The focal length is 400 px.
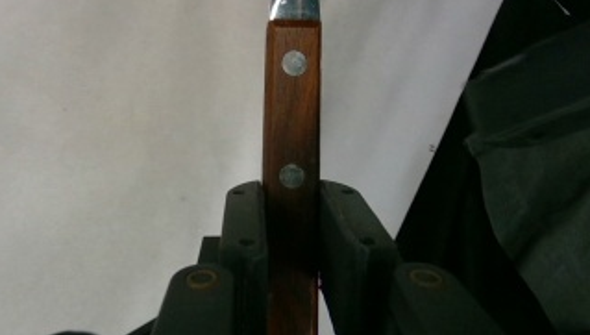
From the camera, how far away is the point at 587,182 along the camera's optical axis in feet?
0.801

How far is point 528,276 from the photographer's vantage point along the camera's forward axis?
238 mm

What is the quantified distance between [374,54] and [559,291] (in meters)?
0.172

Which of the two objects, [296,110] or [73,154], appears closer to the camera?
[296,110]

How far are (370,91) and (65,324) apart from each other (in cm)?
15.5

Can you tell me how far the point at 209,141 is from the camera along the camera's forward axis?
158 mm

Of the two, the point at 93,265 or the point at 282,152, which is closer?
the point at 282,152

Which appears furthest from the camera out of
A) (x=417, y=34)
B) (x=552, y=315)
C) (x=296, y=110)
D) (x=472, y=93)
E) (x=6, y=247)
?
(x=552, y=315)

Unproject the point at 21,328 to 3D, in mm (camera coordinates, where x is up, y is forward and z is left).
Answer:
(-62, 142, 106)

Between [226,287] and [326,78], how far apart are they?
4.89 inches

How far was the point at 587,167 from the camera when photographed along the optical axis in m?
0.249

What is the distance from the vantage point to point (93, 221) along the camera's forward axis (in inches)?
5.84

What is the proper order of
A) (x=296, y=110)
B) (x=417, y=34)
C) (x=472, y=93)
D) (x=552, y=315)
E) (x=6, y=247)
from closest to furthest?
1. (x=296, y=110)
2. (x=472, y=93)
3. (x=6, y=247)
4. (x=417, y=34)
5. (x=552, y=315)

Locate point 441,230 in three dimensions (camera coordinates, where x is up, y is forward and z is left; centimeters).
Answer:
(-3.6, 23.8, -8.3)

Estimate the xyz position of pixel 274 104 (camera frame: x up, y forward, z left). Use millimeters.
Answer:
(13, 86, 5)

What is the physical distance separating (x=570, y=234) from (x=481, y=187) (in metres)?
0.052

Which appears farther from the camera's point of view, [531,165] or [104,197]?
[531,165]

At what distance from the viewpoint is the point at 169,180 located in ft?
0.508

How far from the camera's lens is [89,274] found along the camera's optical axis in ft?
0.485

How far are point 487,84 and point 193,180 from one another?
105 mm

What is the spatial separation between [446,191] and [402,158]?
7.6 cm

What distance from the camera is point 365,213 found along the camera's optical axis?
0.268 ft

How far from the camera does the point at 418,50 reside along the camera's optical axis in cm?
17.8
